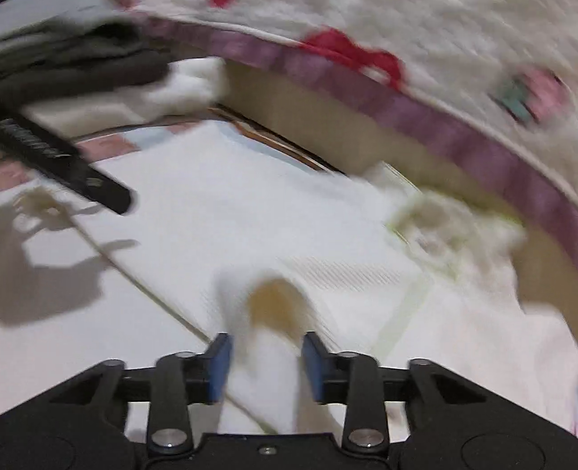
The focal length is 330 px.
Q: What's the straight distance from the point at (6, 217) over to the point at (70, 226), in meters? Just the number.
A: 0.076
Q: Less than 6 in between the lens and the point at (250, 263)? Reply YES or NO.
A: NO
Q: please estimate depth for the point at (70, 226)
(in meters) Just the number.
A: 0.228
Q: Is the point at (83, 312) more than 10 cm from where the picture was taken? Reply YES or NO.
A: YES
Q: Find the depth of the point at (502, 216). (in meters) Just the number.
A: 0.306
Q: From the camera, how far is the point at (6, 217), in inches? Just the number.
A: 8.5
